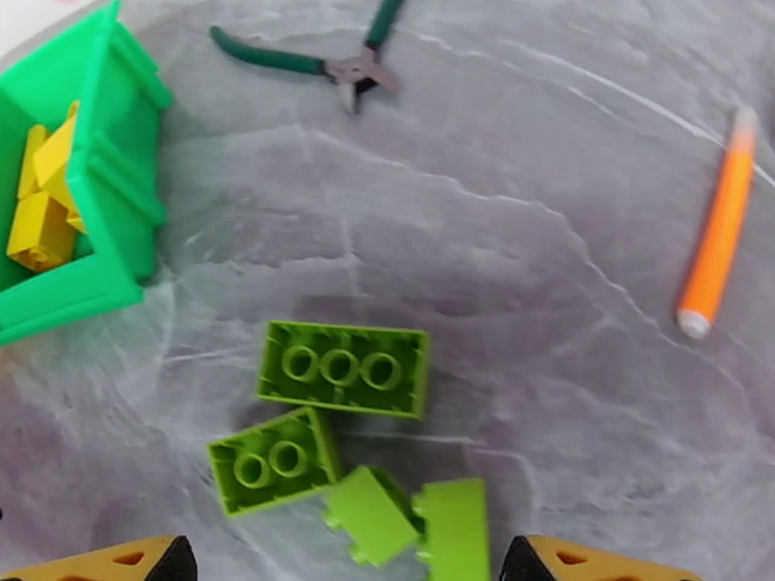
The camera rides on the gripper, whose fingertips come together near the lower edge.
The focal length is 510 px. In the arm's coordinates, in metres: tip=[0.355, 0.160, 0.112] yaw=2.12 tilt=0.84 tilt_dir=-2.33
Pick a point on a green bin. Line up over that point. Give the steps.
Green bin: at (56, 306)
Where the gripper would land: (411, 529)
Error right in the image ≈ -0.170 m
Error up in the image ≈ 0.092 m
Image right, in the arm's axes = (cos(yaw), sin(yaw)) = (cos(2.12), sin(2.12)) = (-0.522, 0.853)
Image up, in the arm's axes = (-sin(yaw), cos(yaw)) = (-0.853, -0.522)
Move = error right · image right + error up · image up = -0.170 · (-0.522, 0.853) + 0.092 · (-0.853, -0.522) = (0.010, -0.193) m
Goal = tip + move = (0.355, 0.160) + (0.010, -0.193) = (0.365, -0.033) m
Length of the move = √(0.010² + (-0.193)²) = 0.193 m
Lined up already (within 0.02 m)? 0.193 ≥ 0.02, so no
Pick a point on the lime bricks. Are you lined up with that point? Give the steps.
Lime bricks: at (338, 373)
Where the gripper would land: (411, 529)
Error right in the image ≈ -0.029 m
Error up in the image ≈ 0.058 m
Image right, in the arm's axes = (cos(yaw), sin(yaw)) = (cos(2.12), sin(2.12)) = (-0.522, 0.853)
Image up, in the arm's axes = (-sin(yaw), cos(yaw)) = (-0.853, -0.522)
Move = error right · image right + error up · image up = -0.029 · (-0.522, 0.853) + 0.058 · (-0.853, -0.522) = (-0.034, -0.055) m
Goal = tip + move = (0.355, 0.160) + (-0.034, -0.055) = (0.321, 0.105) m
Length of the move = √((-0.034)² + (-0.055)²) = 0.065 m
Lined up (within 0.02 m)? 0.065 ≥ 0.02, so no
